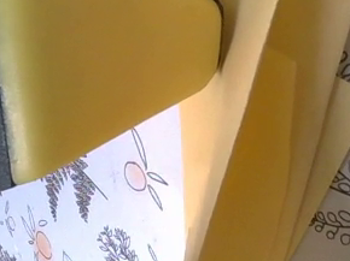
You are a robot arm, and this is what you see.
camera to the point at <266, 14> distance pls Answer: 8.1 cm
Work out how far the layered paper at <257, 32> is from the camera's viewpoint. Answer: 8.3 cm
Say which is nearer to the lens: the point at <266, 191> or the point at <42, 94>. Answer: the point at <42, 94>
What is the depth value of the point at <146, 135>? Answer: 11.6 cm
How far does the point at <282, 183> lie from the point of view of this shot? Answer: 8.7 cm
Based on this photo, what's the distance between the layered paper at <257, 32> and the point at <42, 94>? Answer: 4.1 cm
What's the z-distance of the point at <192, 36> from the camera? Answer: 7.9 cm
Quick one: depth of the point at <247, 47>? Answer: 8.5 cm
